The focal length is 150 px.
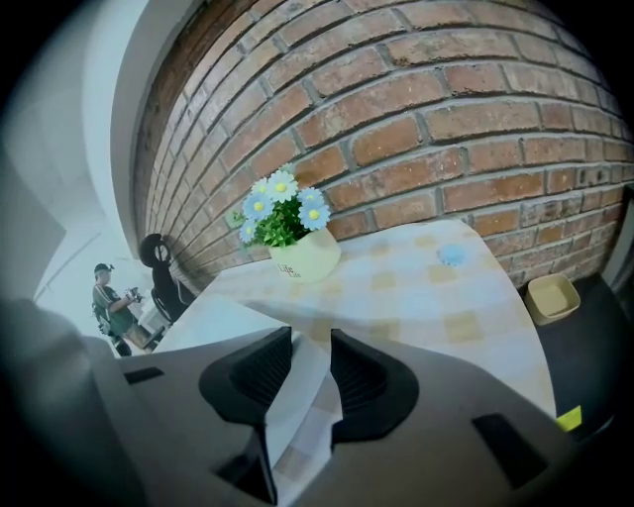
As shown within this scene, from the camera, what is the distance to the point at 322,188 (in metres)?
0.257

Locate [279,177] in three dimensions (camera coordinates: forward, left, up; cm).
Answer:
(15.2, 3.8, 8.4)

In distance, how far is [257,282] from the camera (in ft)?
1.150

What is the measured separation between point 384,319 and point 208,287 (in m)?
0.636

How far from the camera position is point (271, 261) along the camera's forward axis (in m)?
0.403

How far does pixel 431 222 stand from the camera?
217 mm

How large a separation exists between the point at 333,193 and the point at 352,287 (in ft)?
0.545

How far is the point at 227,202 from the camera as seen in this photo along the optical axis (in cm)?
35.0

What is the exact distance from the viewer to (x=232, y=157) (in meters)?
0.270

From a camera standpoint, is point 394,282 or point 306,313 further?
point 306,313

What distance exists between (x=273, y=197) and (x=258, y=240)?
0.079 metres

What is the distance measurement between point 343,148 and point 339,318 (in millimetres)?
248

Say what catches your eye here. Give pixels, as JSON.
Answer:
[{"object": "yellow tray", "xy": [554, 294]}, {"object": "folder", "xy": [213, 322]}]

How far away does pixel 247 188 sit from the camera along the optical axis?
12.09 inches

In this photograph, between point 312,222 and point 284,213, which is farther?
point 284,213

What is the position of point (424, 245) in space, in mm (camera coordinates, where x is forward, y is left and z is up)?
(190, -160, 13)

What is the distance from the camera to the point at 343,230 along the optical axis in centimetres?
29.5

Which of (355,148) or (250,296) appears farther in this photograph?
(250,296)
